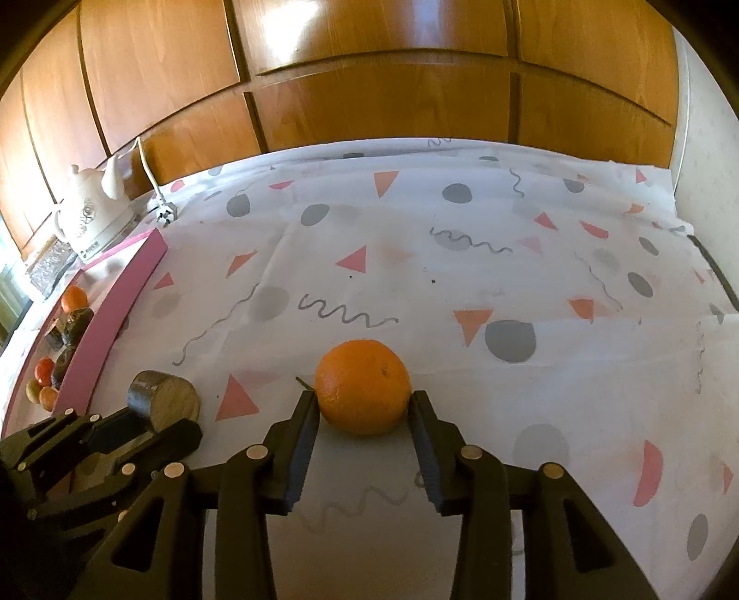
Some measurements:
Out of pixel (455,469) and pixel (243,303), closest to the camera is pixel (455,469).
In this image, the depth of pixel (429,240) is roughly 0.209 m.
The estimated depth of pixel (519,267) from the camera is 0.179 m.
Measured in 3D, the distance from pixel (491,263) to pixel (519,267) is 0.022 m.
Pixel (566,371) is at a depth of 0.123 m.
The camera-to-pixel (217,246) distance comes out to 0.245 m.
